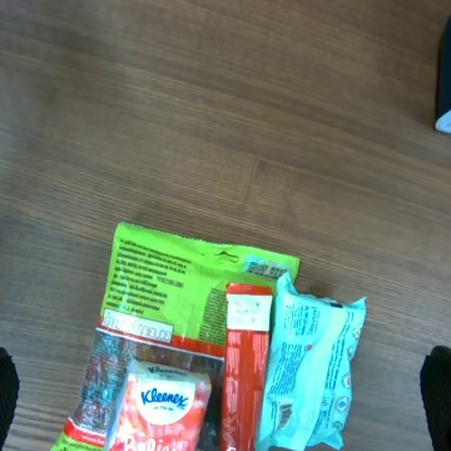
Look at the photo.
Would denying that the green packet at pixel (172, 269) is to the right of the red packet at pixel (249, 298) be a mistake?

no

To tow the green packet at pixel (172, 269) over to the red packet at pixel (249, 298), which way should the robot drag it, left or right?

right

